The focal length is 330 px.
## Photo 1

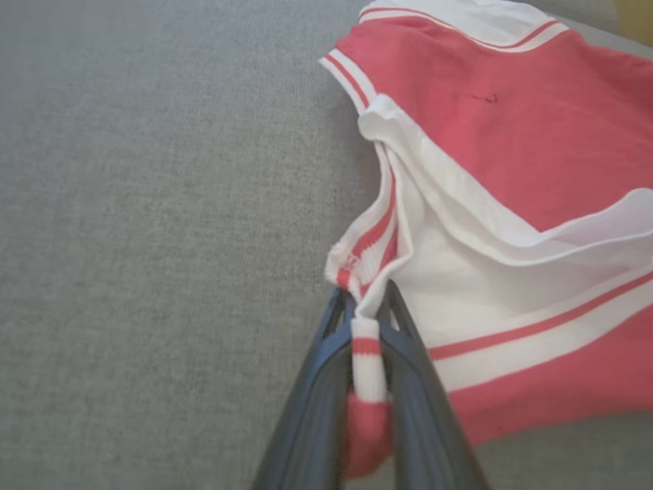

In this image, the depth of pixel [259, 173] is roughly 0.16 m.
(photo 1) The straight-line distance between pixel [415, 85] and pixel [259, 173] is 0.10 m.
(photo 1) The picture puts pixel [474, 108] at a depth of 0.19 m.
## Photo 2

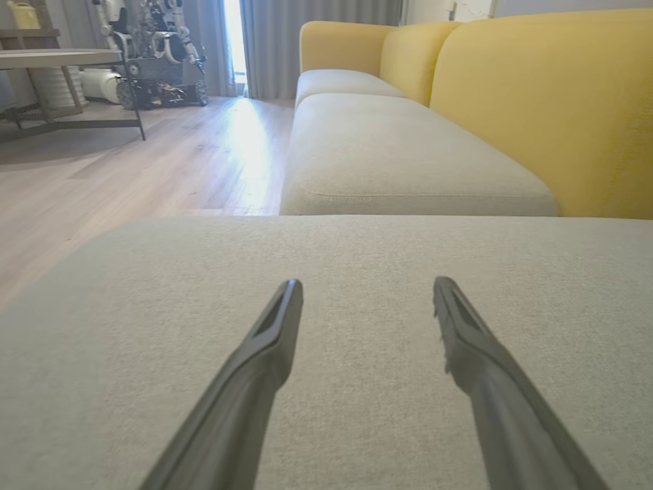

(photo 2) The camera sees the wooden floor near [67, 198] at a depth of 1.39 m.
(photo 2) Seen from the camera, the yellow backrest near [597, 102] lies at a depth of 0.59 m.
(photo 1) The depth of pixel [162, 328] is 0.13 m.
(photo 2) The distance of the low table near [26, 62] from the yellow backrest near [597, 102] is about 2.23 m.
